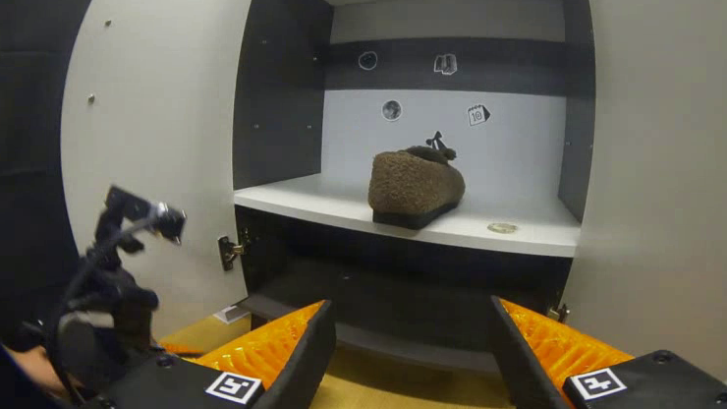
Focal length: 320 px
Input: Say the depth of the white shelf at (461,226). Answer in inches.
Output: Looks like 13.8in.
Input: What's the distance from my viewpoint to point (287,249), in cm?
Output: Looks like 62.2cm.
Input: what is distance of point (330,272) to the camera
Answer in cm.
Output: Point (330,272) sits about 61.1cm away.
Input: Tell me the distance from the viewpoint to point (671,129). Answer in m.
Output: It's 0.111m away.
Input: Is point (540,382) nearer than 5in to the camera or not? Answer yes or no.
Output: yes
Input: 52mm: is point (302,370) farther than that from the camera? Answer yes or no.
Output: yes
